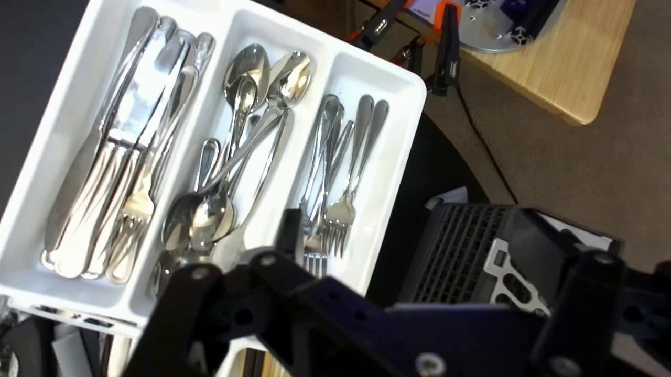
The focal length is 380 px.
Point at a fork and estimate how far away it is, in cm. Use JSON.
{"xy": [341, 213], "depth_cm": 38.2}
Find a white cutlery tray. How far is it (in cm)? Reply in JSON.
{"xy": [353, 74], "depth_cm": 37.8}
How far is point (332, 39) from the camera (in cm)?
34.3
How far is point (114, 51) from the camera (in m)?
0.323
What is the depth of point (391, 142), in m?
0.387
